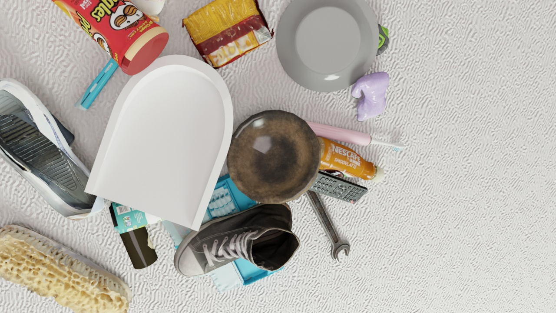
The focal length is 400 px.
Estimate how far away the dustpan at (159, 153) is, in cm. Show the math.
Opposite edges: (197, 58), (143, 212)
Real size across the view ≈ 26.2 cm
Size in the image = √((197 - 143)² + (212 - 58)²) = 163 px
Distance from the camera = focal length · real size / size in the image = 400 · 26.2 / 163 = 64.3 cm
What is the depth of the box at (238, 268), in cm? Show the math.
Opposite edges: (213, 192), (275, 272)
Real size across the view ≈ 19.7 cm
Size in the image = √((275 - 213)² + (272 - 192)²) = 101 px
Distance from the camera = focal length · real size / size in the image = 400 · 19.7 / 101 = 78.0 cm
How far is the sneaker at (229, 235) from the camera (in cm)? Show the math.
Opposite edges: (176, 249), (299, 240)
Real size across the view ≈ 21.8 cm
Size in the image = √((299 - 176)² + (249 - 240)²) = 123 px
Distance from the camera = focal length · real size / size in the image = 400 · 21.8 / 123 = 70.9 cm
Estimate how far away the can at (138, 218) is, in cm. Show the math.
Opposite edges: (111, 202), (161, 220)
Real size across the view ≈ 9.1 cm
Size in the image = √((161 - 111)² + (220 - 202)²) = 53 px
Distance from the camera = focal length · real size / size in the image = 400 · 9.1 / 53 = 68.7 cm
